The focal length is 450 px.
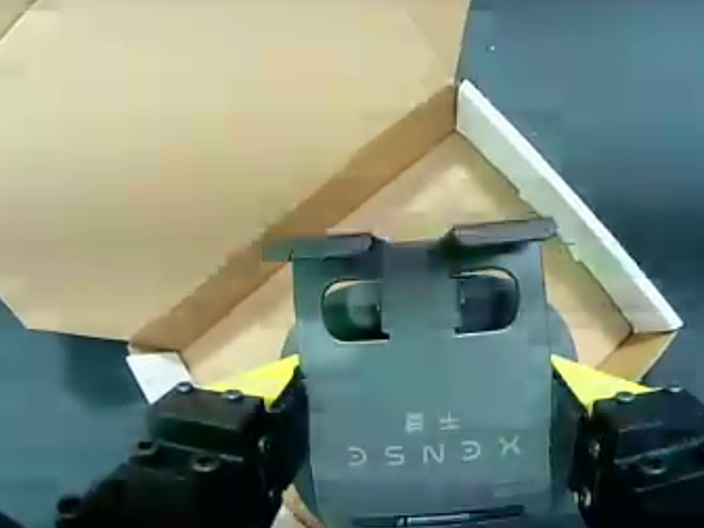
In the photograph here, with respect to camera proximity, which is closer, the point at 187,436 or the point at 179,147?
the point at 187,436

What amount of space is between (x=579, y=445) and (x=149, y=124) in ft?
0.55

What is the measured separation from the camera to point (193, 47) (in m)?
0.14

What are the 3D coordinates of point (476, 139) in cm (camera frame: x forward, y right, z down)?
(19.1, 5.6, -5.7)

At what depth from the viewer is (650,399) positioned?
0.07 metres

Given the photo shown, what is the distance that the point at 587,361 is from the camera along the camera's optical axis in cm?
17.9

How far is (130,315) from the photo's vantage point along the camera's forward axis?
17.9 centimetres

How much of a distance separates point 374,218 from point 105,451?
8.55 inches

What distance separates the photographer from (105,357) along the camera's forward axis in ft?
0.76

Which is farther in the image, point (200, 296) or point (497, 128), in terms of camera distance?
point (200, 296)

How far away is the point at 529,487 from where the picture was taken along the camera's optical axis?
89mm

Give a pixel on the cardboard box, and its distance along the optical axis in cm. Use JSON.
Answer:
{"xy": [208, 107], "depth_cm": 15.3}

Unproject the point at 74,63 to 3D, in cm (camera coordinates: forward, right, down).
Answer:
(13.4, -11.2, -7.0)

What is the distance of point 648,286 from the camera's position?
0.464ft

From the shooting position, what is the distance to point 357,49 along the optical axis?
15.4 centimetres

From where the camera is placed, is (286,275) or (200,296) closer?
(200,296)

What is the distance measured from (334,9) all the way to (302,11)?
1.2 centimetres

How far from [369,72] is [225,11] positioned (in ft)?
0.20
